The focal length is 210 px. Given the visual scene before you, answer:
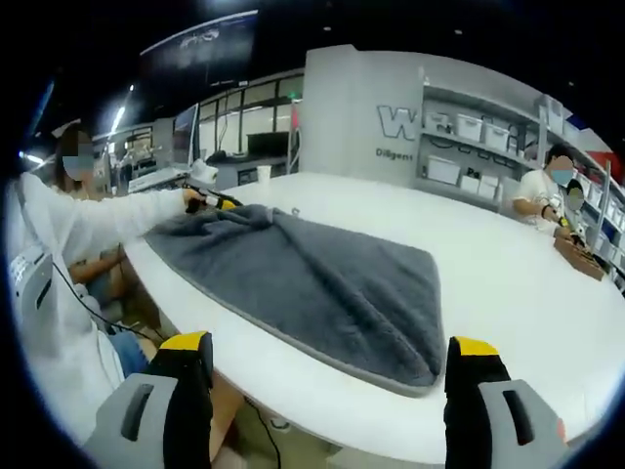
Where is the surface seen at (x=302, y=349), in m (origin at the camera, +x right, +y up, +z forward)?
(-0.022, -0.113, 0.200)

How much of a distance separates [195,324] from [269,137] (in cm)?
353.3

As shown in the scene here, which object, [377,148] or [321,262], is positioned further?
[377,148]

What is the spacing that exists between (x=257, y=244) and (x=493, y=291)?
476 mm

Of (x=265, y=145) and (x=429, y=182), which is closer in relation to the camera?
(x=429, y=182)

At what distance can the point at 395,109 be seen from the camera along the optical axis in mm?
2211

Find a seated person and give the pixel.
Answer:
(547,195)

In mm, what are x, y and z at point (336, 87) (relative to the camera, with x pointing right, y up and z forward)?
(188, 2156, 2264)

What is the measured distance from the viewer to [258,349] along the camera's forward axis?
0.643ft

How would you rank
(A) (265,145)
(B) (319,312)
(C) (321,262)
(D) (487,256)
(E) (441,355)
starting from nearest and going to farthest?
1. (E) (441,355)
2. (B) (319,312)
3. (C) (321,262)
4. (D) (487,256)
5. (A) (265,145)

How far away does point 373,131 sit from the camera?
8.086 ft

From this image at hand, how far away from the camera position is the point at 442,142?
210.8 cm

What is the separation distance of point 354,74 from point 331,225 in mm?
2801

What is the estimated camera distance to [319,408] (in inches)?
5.54

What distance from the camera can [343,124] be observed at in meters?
2.504

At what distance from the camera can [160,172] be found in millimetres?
632

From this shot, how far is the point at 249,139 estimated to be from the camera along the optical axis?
11.140 feet

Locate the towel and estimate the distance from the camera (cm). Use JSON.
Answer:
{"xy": [312, 273], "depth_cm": 31.9}

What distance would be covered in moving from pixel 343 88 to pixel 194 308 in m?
3.027
